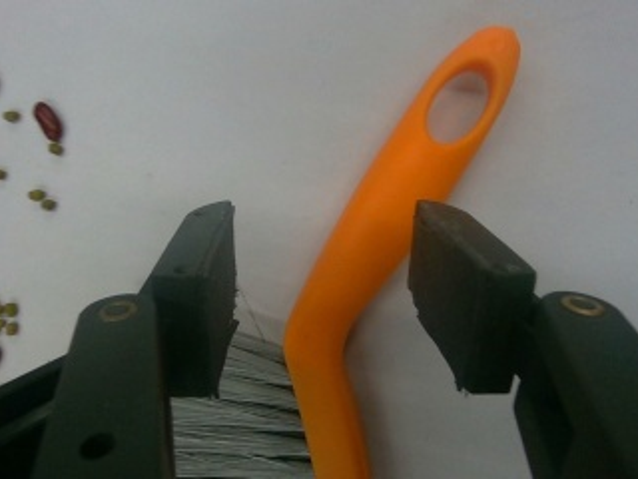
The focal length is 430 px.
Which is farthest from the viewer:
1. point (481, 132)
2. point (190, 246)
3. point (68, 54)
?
point (68, 54)

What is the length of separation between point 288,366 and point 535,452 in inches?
3.30

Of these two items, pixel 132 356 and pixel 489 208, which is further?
pixel 489 208

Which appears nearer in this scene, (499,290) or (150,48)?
(499,290)

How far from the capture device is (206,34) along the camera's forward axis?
0.479 feet

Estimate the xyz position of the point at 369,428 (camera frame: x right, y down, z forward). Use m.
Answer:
(0.017, 0.065, 0.151)

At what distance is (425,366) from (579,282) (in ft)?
0.181

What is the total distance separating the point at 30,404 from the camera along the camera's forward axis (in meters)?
0.063

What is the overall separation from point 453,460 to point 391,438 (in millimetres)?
22

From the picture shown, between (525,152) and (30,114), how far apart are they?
0.174 metres

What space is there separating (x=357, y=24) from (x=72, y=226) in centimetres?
12.4

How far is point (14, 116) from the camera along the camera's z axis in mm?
153

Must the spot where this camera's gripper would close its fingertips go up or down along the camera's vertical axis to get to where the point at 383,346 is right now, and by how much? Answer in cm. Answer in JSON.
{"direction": "down", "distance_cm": 3.0}

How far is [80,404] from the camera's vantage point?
5.2 centimetres

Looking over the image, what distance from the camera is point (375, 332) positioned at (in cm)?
14.9

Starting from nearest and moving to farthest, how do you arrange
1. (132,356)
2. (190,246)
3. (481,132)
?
(132,356), (190,246), (481,132)

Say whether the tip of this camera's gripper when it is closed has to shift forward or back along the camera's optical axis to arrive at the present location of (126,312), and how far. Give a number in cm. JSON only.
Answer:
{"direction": "back", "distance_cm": 4.2}

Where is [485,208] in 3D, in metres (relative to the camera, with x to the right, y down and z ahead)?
(0.053, -0.010, 0.142)

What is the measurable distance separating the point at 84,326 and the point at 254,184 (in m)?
0.090

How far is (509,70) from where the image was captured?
0.129m

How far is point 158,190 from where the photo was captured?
0.498ft

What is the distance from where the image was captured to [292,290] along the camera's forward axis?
150 millimetres

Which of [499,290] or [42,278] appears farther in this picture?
[42,278]

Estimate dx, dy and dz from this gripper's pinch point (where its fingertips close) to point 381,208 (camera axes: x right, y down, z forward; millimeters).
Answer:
(17, -16, 19)

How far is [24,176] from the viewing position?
156 mm

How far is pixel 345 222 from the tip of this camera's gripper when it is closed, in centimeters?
2.7

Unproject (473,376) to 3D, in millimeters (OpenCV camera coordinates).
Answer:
(28, 25, 80)
